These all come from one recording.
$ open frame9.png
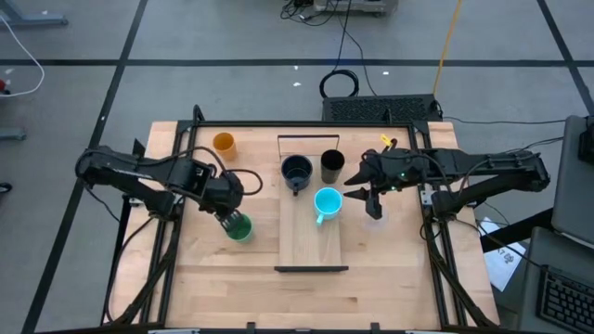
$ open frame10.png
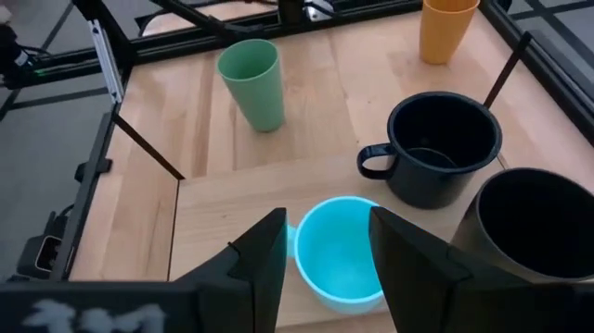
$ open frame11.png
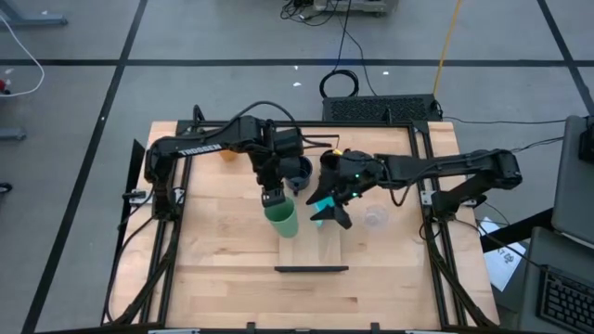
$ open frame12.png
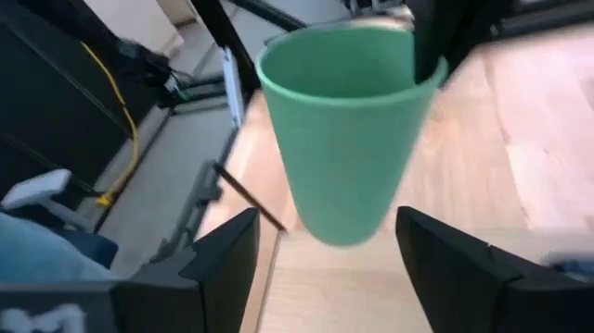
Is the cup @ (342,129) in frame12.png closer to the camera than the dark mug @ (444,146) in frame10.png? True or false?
true
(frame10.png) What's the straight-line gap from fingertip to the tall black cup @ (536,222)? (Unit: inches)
8.3 in
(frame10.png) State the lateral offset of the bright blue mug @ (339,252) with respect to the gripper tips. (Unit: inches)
right by 1.2 in
